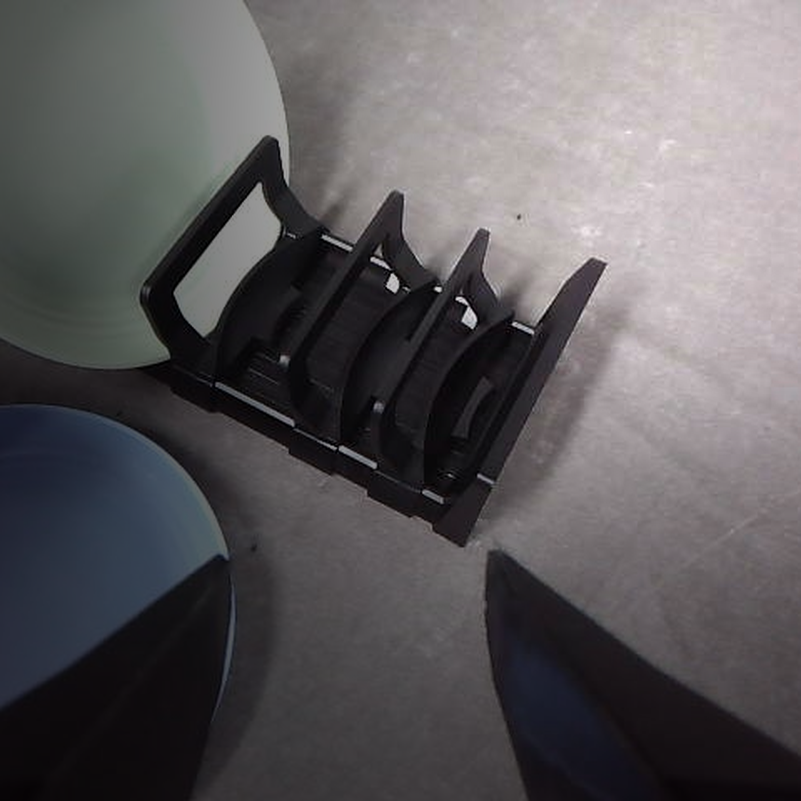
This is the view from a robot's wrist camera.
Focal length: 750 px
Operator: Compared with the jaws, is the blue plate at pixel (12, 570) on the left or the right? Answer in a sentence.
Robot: Compared with the jaws, the blue plate at pixel (12, 570) is off to the left.
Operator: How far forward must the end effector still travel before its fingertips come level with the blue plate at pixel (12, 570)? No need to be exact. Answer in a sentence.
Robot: Looking down the gripper's axis, the fingertips are behind the blue plate at pixel (12, 570) by 7 inches.
